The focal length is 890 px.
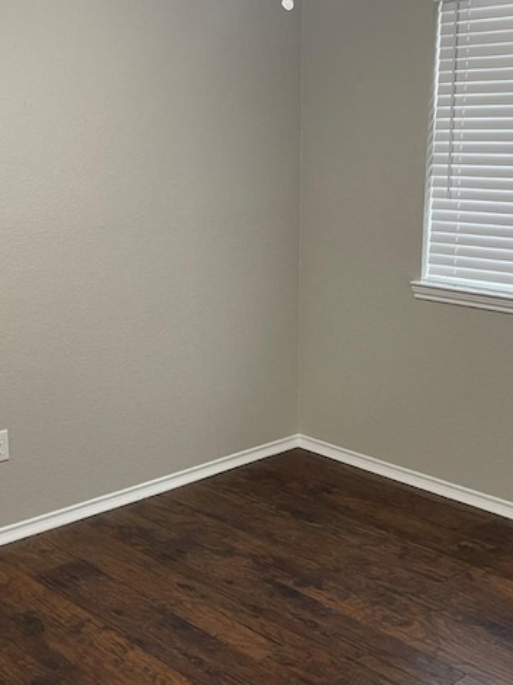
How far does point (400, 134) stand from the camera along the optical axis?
3592 mm

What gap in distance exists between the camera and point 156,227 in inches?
138

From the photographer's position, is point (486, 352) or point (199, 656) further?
point (486, 352)

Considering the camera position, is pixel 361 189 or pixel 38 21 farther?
pixel 361 189

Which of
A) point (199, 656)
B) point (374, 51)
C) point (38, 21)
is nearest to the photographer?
point (199, 656)

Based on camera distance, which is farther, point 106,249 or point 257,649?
point 106,249

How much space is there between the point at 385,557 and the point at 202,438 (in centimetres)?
103

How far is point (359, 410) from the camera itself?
3961 millimetres

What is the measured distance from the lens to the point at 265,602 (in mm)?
2867

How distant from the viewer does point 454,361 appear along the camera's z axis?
3.56 m

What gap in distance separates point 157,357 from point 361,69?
4.79ft

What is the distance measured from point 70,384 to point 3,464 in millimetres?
376

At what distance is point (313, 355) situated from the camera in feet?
13.5

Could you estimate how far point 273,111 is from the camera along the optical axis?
3.84 meters

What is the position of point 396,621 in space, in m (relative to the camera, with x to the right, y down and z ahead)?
(0.43, 0.85, 2.76)

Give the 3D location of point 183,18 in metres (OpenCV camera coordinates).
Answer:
(-0.28, -1.27, 3.45)

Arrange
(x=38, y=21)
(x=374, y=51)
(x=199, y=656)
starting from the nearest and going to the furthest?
(x=199, y=656), (x=38, y=21), (x=374, y=51)

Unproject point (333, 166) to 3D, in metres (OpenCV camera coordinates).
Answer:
(0.34, -0.77, 3.86)

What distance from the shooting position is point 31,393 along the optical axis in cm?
325

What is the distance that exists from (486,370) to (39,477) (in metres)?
1.75

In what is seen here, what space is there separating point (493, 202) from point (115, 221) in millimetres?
1433

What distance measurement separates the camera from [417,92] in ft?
11.5

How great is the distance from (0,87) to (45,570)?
1.64 metres
